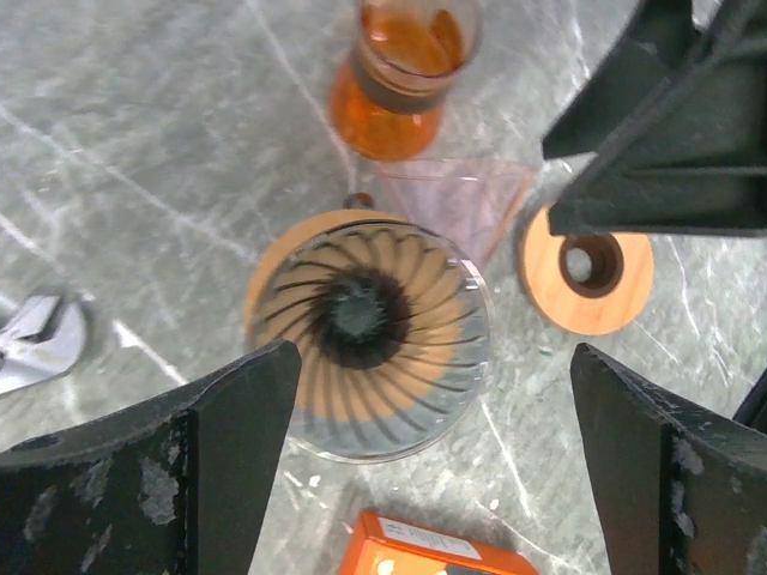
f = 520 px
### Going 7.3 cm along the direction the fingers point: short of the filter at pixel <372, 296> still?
Yes.

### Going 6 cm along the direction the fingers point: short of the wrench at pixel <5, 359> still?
Yes.

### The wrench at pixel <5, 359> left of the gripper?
Yes.

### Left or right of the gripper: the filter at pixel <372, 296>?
Left.

